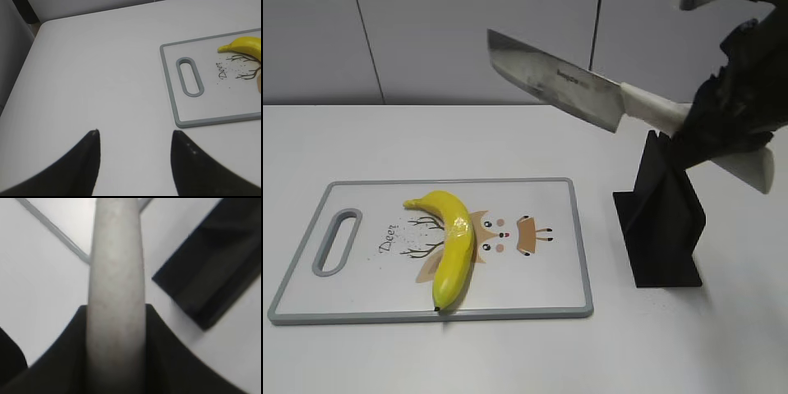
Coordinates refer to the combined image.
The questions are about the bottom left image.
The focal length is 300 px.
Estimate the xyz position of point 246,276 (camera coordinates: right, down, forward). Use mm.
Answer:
(78, -13, 207)

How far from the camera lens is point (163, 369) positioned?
77mm

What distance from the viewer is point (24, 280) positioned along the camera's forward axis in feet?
1.117

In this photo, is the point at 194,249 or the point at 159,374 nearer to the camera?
the point at 159,374

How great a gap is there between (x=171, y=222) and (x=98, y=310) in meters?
0.255

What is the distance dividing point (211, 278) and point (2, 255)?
23.4cm

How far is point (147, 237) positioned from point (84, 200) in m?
0.080

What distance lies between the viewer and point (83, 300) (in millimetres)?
339

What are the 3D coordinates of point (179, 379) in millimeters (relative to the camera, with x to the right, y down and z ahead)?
(11, 19, 73)

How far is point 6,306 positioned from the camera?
0.345m

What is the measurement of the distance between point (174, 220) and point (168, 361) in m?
0.265

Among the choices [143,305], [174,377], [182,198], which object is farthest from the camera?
[182,198]

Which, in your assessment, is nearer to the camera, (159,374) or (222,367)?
(159,374)

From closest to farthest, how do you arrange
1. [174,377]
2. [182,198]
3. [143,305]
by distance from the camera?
[174,377]
[143,305]
[182,198]

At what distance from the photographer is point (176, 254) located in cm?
32.4

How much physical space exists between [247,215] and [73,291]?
0.201m

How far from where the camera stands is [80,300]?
0.339 m

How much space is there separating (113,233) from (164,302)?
247 mm

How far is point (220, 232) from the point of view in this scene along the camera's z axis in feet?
0.911

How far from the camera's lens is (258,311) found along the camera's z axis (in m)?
0.329

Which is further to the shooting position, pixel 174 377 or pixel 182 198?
pixel 182 198

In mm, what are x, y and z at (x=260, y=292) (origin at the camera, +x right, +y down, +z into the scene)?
(137, -4, 326)

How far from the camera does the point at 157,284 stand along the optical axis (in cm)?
32.9
